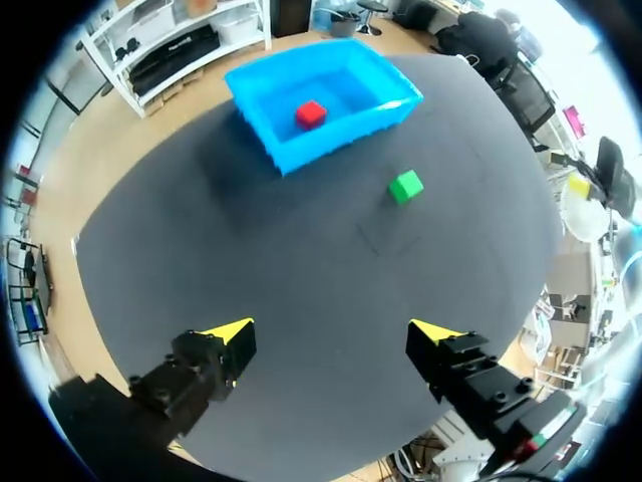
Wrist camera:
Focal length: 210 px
closest to cam between the red cube @ (x=310, y=113) and the blue plastic box @ (x=284, y=146)?
=> Depth-wise, of the red cube @ (x=310, y=113) and the blue plastic box @ (x=284, y=146), the nearer is the blue plastic box.
how far between the green cube @ (x=405, y=186) and the red cube @ (x=310, y=113)
=> The actual distance between the green cube @ (x=405, y=186) and the red cube @ (x=310, y=113) is close to 15.3 cm.
For this image, is the surface at (x=497, y=188) less than 13 cm away from the camera? Reply YES or NO.
=> NO
What's the distance from my viewpoint to the green cube @ (x=405, y=186)?
=> From where the picture was taken, the green cube @ (x=405, y=186) is about 24.5 cm away.
The surface at (x=289, y=163) or the surface at (x=467, y=217): which one is farther away from the camera?
=> Comparing how far the surface at (x=289, y=163) and the surface at (x=467, y=217) are from the camera, the farther is the surface at (x=467, y=217).
How long would a straight line from the blue plastic box @ (x=284, y=146) to the surface at (x=497, y=188) be?
=> The real-world distance between the blue plastic box @ (x=284, y=146) and the surface at (x=497, y=188) is approximately 39.9 cm.
